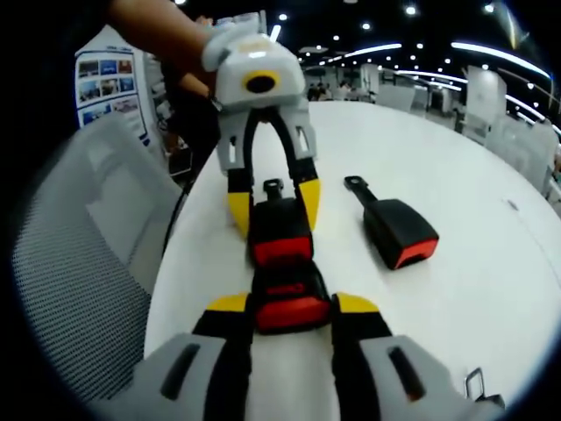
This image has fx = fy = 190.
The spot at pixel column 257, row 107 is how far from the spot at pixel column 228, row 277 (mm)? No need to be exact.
It's about 157 millimetres.
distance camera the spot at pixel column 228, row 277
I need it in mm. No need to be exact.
Somewhere near 147 millimetres.
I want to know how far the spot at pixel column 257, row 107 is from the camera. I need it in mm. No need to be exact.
Approximately 154 millimetres.
